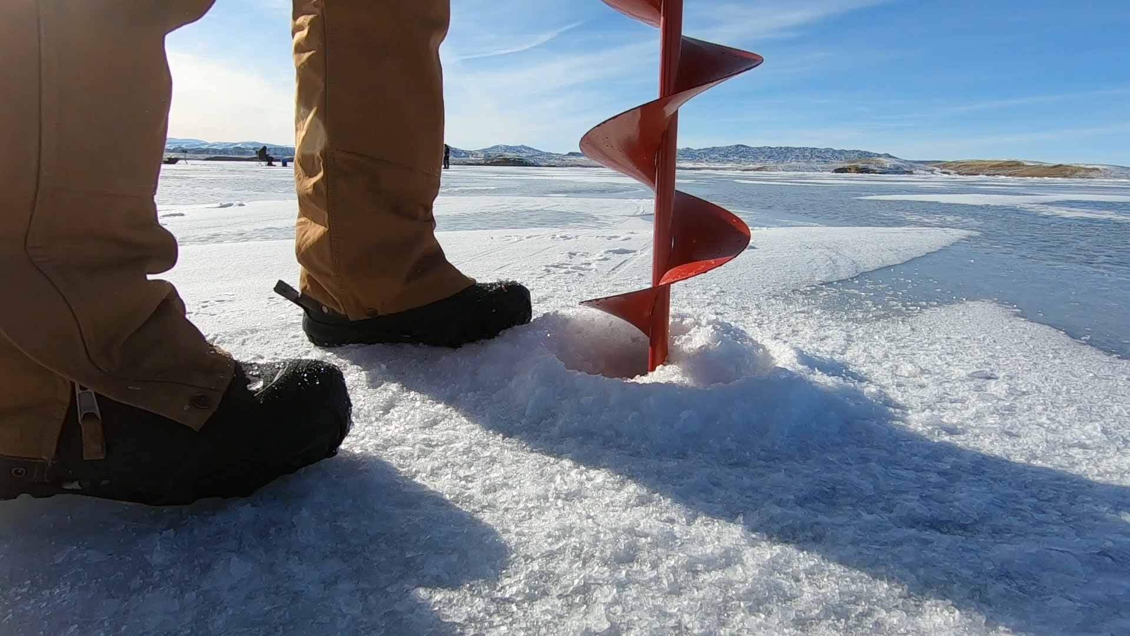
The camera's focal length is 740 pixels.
Input: What's your best estimate of how long the snow mound around hole at pixel (616, 400) is?
A: 103.7 centimeters
B: 56.8 centimeters
Output: B
Input: Need the farther of the black snow boot at pixel (422, 321) and the snow mound around hole at pixel (616, 400) from the camera.
A: the snow mound around hole
B: the black snow boot
Output: B
